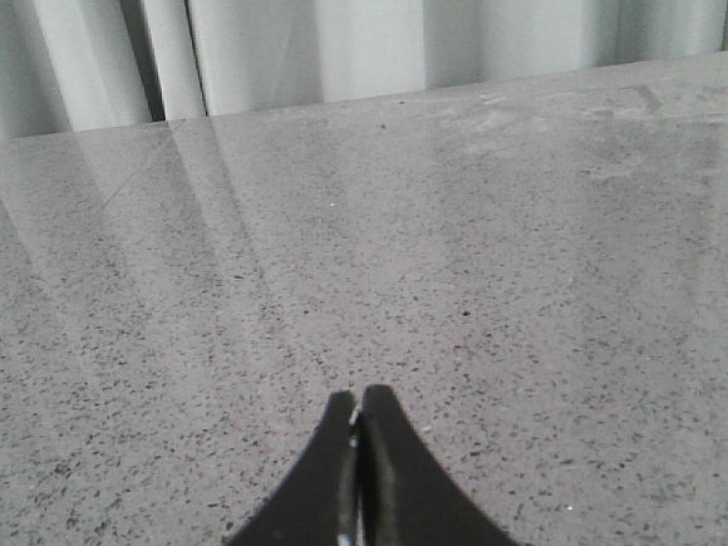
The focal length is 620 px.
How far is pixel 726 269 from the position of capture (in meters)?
0.282

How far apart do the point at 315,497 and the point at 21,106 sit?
726 mm

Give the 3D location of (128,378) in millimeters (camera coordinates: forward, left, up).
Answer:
(264, 100, -45)

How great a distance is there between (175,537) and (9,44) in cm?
63.7

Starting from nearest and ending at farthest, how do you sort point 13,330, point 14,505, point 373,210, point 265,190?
point 14,505 → point 13,330 → point 373,210 → point 265,190

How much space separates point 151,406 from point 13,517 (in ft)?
0.193

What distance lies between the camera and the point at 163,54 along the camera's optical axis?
61.9cm

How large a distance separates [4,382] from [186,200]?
20.1cm

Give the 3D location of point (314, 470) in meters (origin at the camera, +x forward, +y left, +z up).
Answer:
(0.084, 0.007, -0.027)

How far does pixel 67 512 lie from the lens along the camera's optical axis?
0.204 meters

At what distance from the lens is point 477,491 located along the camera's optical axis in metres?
0.192

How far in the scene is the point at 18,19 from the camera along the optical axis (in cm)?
64.3

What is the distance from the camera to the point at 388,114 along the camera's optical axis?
1.880 feet

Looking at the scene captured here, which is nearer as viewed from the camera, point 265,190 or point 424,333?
point 424,333

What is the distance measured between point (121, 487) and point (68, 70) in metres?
0.555

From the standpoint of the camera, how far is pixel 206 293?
32.1cm

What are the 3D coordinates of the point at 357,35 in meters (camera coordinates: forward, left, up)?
(0.614, 0.007, 0.235)

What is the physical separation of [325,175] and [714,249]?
0.257 metres

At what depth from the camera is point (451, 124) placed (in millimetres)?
522

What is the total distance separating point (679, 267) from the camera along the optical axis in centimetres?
28.7

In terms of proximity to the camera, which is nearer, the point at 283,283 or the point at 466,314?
the point at 466,314

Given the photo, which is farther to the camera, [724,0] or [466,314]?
[724,0]

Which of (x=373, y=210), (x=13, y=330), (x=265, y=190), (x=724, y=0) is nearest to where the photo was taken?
(x=13, y=330)
